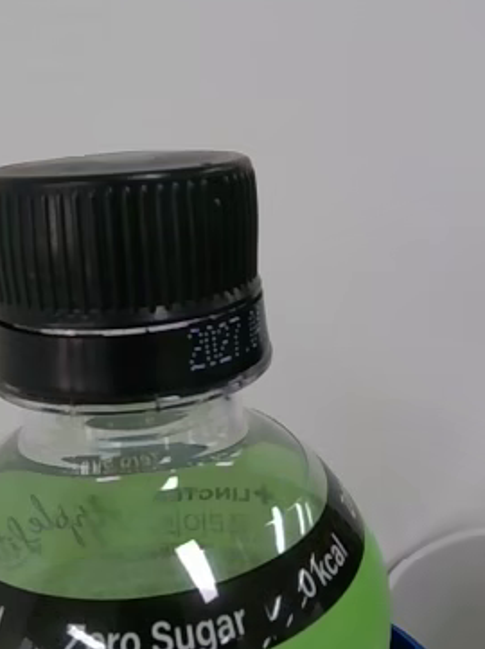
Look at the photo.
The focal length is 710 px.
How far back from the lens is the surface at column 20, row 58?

The surface at column 20, row 58 sits about 23.8 centimeters away.

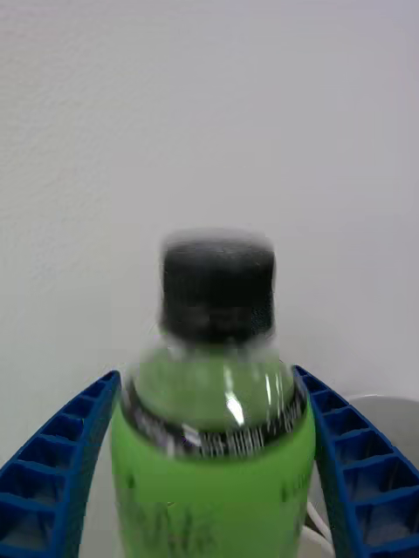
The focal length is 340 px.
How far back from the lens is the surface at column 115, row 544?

The surface at column 115, row 544 sits about 23.3 centimeters away.

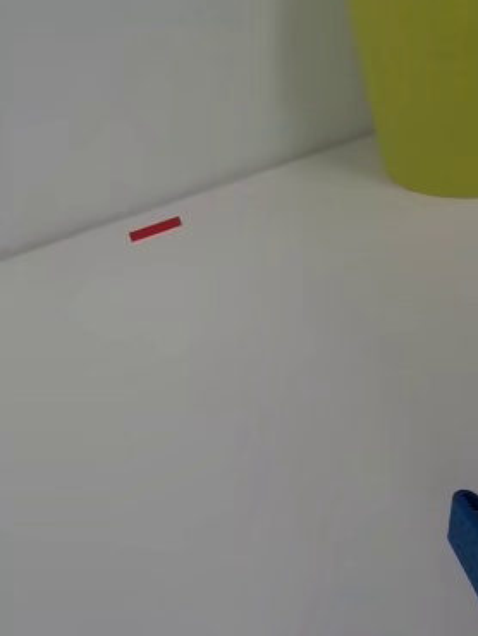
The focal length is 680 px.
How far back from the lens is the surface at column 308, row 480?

The surface at column 308, row 480 sits about 33.4 centimeters away.

